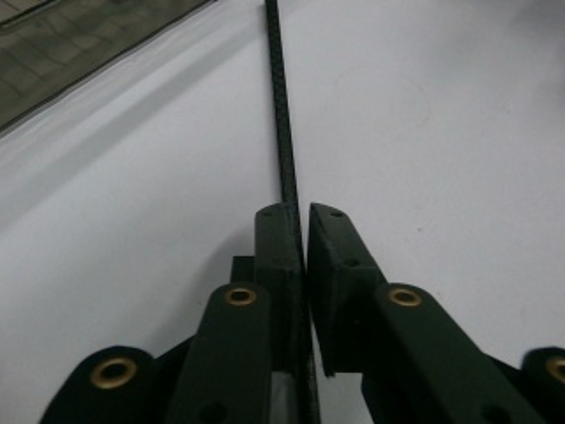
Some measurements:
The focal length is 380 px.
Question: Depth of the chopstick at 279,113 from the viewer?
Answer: Approximately 14.2 centimeters

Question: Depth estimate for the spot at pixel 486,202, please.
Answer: Approximately 13.4 centimeters

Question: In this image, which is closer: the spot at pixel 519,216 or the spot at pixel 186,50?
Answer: The spot at pixel 519,216

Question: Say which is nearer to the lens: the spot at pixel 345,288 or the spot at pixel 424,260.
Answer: The spot at pixel 345,288

